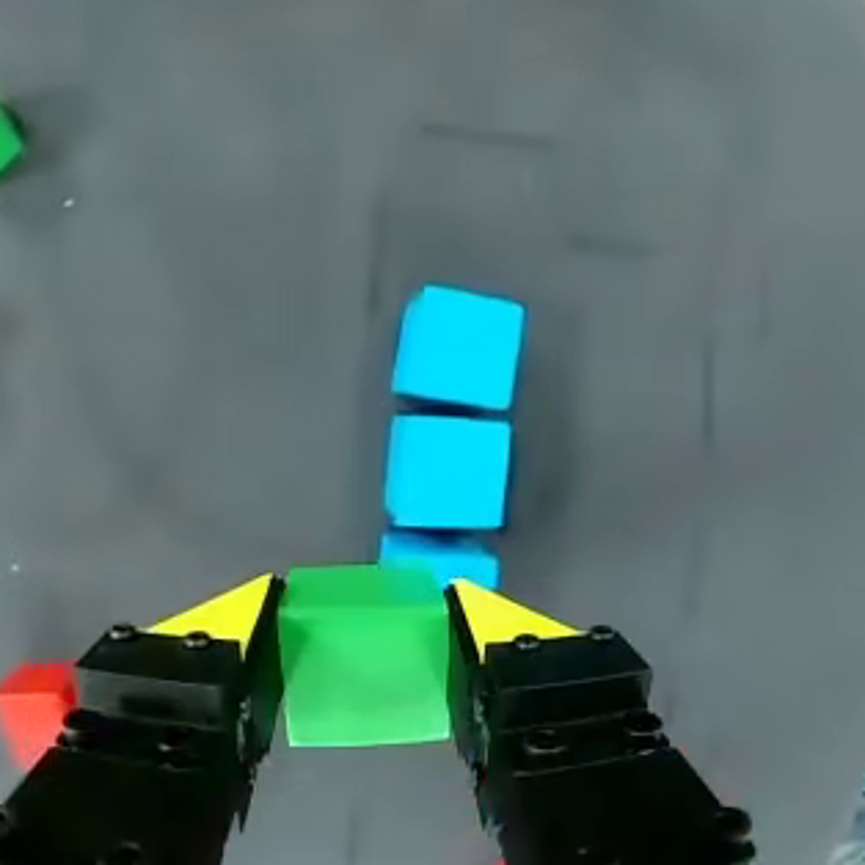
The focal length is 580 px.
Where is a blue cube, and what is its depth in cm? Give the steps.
Location: (461, 337)
Edge pixels: (401, 337), (520, 359)
Apparent size = sqrt((520 - 401)**2 + (359 - 337)**2) = 121 px
Real size ~ 3.4 cm
Distance = focal length * real size / apparent size = 580 * 3.4 / 121 = 16.3 cm
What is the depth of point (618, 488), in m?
0.19
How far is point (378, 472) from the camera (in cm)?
18.1
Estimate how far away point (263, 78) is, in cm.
18.6
